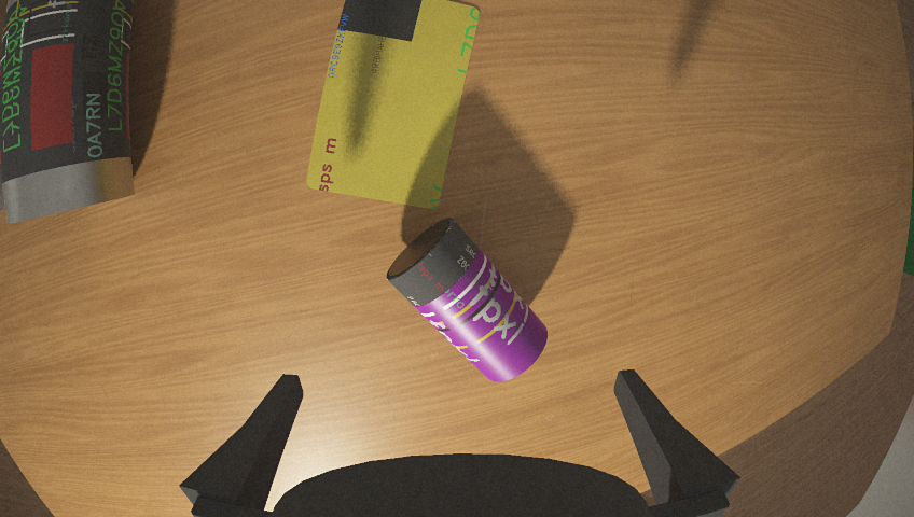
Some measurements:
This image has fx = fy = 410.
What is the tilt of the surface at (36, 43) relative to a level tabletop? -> About 21°
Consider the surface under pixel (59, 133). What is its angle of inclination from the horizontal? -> About 42°
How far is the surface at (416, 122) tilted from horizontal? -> About 0°
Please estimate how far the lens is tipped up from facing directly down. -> About 18°
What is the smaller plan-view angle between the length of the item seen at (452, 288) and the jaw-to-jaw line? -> About 51°
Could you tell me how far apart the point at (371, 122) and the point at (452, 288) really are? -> About 71 mm
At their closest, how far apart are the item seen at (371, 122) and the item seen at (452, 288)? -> About 6 mm
